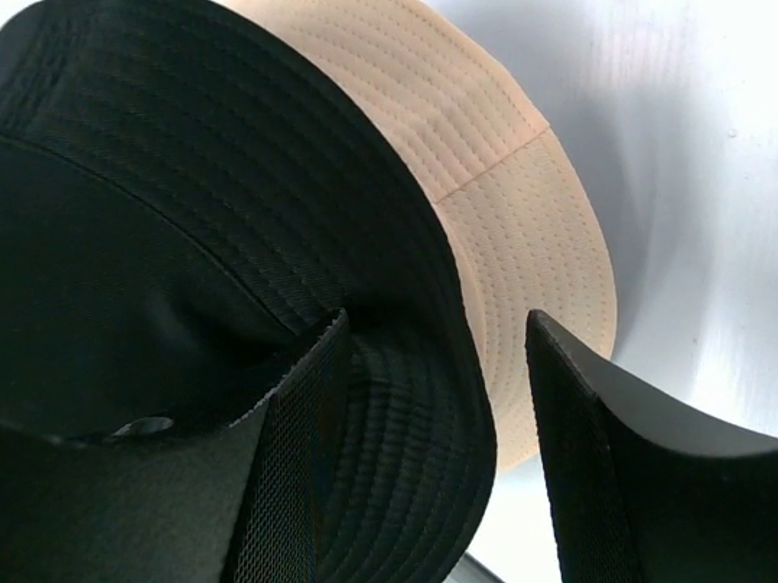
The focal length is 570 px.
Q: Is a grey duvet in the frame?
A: No.
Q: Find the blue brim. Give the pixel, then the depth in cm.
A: This photo doesn't show any blue brim.
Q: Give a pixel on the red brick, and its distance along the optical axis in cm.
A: I'd need a view that shows the red brick, and this one doesn't.
